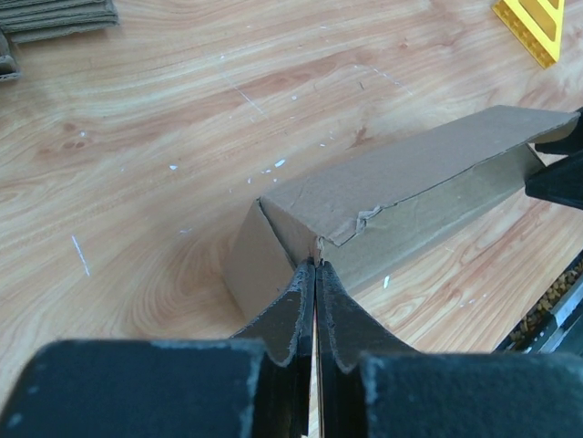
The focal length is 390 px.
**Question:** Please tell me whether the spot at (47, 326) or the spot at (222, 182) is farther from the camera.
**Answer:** spot at (222, 182)

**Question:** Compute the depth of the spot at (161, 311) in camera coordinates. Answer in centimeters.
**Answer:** 22.4

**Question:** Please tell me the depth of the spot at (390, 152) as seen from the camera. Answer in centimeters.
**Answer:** 18.7

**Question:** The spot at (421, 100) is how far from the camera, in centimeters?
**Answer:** 34.1

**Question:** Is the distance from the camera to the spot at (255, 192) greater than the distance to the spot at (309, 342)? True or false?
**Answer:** true

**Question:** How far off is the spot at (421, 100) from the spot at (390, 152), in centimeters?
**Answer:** 18.2

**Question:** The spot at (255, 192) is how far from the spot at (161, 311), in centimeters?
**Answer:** 9.2

